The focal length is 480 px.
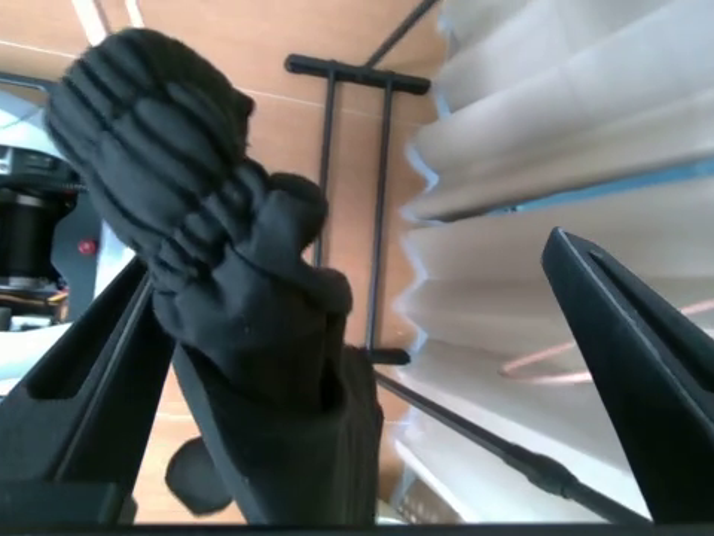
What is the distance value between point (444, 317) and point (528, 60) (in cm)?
58.1

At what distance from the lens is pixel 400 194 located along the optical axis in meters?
1.376

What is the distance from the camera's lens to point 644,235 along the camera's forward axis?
2.188ft

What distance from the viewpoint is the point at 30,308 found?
3.112ft

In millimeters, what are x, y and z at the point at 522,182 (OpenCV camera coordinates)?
(305, -158, 908)

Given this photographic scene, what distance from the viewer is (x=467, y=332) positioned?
109.3 cm

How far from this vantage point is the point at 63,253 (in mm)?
878

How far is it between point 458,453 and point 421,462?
0.125 m

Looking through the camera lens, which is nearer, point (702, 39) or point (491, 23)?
point (702, 39)

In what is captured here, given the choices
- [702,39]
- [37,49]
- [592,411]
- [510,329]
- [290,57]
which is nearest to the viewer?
[702,39]

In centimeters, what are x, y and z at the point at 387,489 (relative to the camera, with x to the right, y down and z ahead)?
(8.2, 62.2, 135.1)

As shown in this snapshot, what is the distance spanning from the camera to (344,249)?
51.85 inches

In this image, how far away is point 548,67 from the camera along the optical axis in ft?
2.809

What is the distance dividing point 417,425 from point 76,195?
99.0cm

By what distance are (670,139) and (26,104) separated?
1.055m

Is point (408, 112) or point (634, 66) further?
point (408, 112)

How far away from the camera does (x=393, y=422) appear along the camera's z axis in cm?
136.5

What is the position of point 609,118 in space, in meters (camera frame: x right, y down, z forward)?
(0.413, -0.246, 0.809)

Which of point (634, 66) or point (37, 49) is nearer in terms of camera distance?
point (634, 66)

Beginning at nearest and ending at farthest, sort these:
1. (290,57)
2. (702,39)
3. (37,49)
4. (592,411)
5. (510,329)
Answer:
(702,39)
(592,411)
(510,329)
(37,49)
(290,57)

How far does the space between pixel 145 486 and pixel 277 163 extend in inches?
34.82

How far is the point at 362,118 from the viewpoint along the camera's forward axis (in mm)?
1335

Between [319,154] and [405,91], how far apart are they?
0.319 meters
